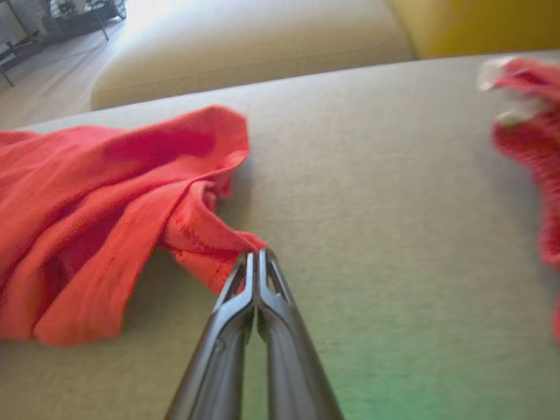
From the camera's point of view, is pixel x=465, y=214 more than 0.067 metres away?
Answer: Yes.
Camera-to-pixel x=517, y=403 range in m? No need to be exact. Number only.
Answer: 0.10
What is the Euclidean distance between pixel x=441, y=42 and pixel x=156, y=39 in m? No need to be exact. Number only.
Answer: 0.48
